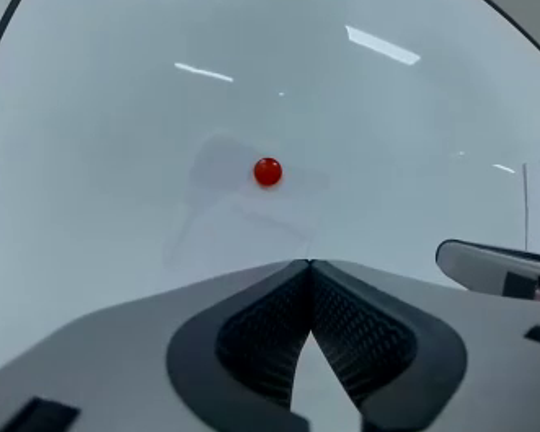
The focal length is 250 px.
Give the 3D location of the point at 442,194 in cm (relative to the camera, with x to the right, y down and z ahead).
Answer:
(24.0, -1.7, 29.6)

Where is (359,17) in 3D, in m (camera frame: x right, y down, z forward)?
(0.109, -0.249, 0.228)

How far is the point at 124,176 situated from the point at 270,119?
0.533 feet

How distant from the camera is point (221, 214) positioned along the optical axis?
262 mm

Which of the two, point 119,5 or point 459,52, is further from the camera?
point 459,52

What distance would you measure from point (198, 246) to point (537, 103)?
694mm

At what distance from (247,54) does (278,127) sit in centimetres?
8.9

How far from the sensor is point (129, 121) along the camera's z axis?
0.232 m

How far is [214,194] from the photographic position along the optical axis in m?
0.257

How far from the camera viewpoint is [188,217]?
0.851ft

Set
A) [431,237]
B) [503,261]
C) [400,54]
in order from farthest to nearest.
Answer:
[431,237], [400,54], [503,261]

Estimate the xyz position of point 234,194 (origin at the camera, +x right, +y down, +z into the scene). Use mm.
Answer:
(-37, -21, 260)

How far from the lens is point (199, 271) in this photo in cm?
27.2

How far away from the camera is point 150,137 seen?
238 mm

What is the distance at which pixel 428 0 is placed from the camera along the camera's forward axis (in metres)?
0.230

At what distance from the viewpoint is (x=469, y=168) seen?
29.6cm

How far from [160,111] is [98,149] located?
0.077m

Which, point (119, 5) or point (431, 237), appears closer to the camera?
point (119, 5)

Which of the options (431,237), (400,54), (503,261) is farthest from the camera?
(431,237)

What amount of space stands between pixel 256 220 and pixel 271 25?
0.221m

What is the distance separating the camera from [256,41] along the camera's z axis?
0.226 metres

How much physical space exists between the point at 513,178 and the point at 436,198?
0.213 meters

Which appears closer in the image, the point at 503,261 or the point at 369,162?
the point at 503,261
